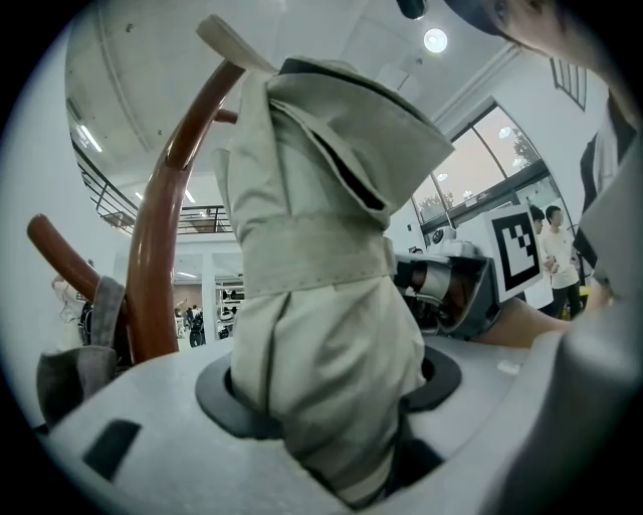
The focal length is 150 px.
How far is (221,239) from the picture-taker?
2902 millimetres

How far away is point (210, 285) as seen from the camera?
108.43 inches

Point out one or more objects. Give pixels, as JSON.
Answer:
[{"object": "pale fabric", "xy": [322, 303]}]
